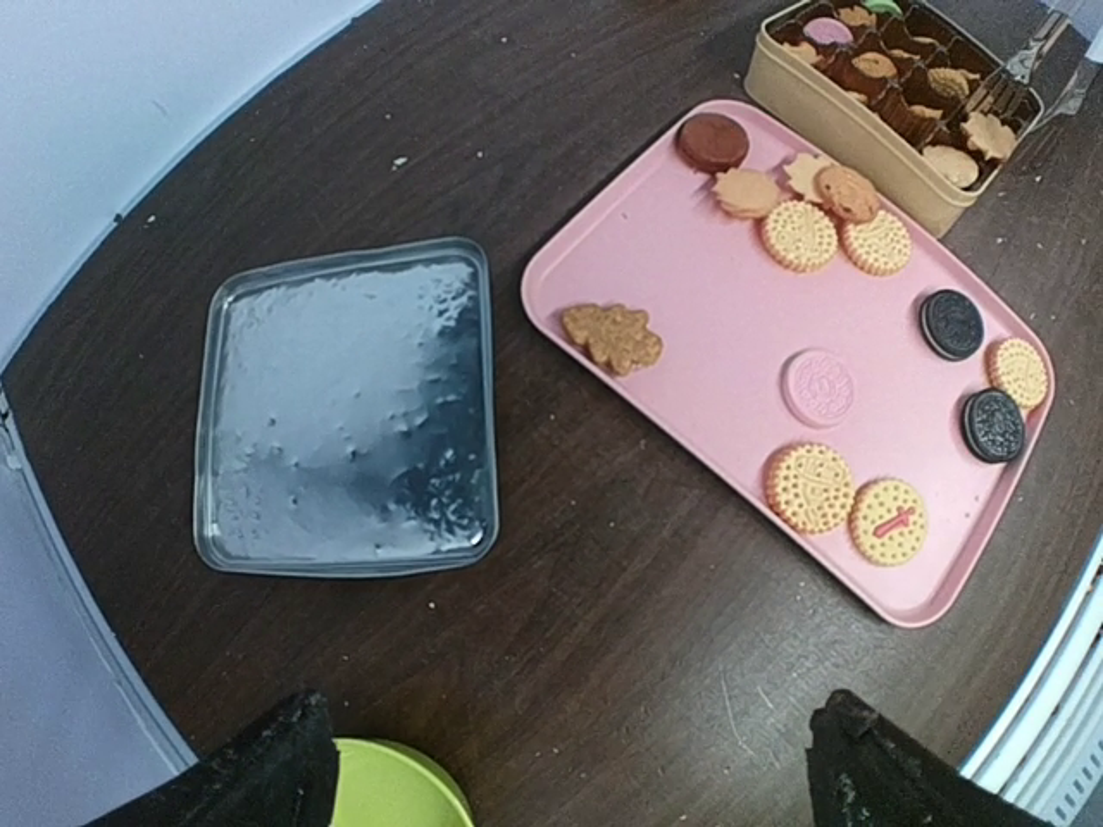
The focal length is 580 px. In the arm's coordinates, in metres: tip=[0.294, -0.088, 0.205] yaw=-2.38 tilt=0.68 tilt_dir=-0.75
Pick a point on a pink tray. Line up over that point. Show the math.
Pink tray: at (648, 245)
Where the gripper would land: (591, 632)
Error right in the image ≈ 0.034 m
Error up in the image ≈ 0.215 m
Image right, in the arm's axes = (cos(yaw), sin(yaw)) = (cos(-2.38), sin(-2.38)) = (-0.724, -0.690)
Image up, in the arm's axes = (-sin(yaw), cos(yaw)) = (0.690, -0.724)
Move = error right · image right + error up · image up = 0.034 · (-0.724, -0.690) + 0.215 · (0.690, -0.724) = (0.124, -0.179) m
Target = tip + move = (0.294, -0.088) + (0.124, -0.179) = (0.418, -0.267) m
Length of the move = √(0.124² + (-0.179)²) = 0.218 m
Lined up before moving (within 0.02 m)? 0.218 ≥ 0.02, so no
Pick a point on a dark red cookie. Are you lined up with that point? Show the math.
Dark red cookie: at (714, 142)
Where the gripper would land: (591, 632)
Error right in the image ≈ 0.079 m
Error up in the image ≈ 0.286 m
Image right, in the arm's axes = (cos(yaw), sin(yaw)) = (cos(-2.38), sin(-2.38)) = (-0.724, -0.690)
Image up, in the arm's axes = (-sin(yaw), cos(yaw)) = (0.690, -0.724)
Move = error right · image right + error up · image up = 0.079 · (-0.724, -0.690) + 0.286 · (0.690, -0.724) = (0.140, -0.262) m
Target = tip + move = (0.294, -0.088) + (0.140, -0.262) = (0.434, -0.350) m
Length of the move = √(0.140² + (-0.262)²) = 0.297 m
Lined up (within 0.02 m)? 0.297 ≥ 0.02, so no
